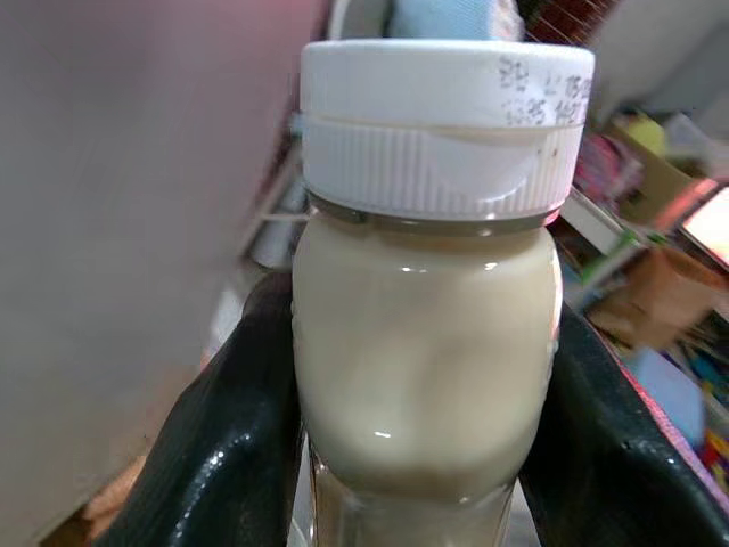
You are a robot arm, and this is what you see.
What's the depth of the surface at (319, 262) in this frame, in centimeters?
6.2
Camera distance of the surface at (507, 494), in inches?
2.7
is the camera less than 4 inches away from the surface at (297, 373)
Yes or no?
yes
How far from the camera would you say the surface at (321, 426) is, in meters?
0.062
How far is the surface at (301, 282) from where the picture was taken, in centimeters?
6.6
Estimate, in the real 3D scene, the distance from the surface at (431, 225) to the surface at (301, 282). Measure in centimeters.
2.1
